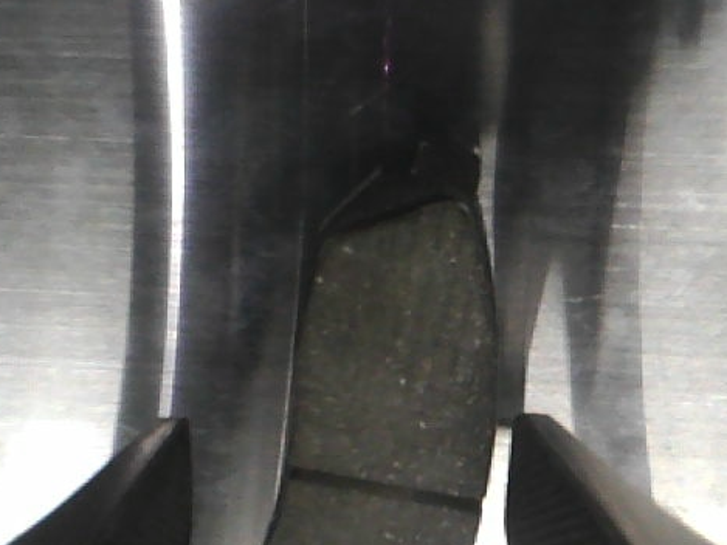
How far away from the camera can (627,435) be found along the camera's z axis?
14.4 centimetres

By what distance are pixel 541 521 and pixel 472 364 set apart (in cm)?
2.5

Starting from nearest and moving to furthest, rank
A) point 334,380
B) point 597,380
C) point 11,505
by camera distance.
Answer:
1. point 334,380
2. point 597,380
3. point 11,505

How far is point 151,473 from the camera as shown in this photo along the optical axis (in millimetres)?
96

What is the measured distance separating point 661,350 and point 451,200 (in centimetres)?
5.4

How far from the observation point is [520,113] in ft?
0.434

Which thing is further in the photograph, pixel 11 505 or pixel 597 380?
pixel 11 505

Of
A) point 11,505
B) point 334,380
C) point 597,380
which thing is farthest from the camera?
point 11,505

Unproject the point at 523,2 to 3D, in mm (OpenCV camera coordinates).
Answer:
(26, -44, 128)

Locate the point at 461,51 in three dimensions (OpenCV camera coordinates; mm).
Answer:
(16, -37, 130)

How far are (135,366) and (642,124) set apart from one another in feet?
0.339

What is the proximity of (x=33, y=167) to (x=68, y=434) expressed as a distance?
5.5cm

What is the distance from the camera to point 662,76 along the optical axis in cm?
13.0

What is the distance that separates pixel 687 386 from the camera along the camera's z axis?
14.1 cm

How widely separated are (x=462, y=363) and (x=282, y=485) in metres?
0.038

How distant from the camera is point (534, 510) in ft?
0.350

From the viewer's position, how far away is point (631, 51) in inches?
5.05

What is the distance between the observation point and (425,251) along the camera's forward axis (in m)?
0.115

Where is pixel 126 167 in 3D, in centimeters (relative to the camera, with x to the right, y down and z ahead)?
(-4.4, -1.9, 14.1)

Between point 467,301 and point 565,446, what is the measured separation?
0.99 inches

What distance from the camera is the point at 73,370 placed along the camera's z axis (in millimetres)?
153

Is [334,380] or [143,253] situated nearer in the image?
[334,380]

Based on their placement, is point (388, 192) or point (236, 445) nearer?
point (388, 192)
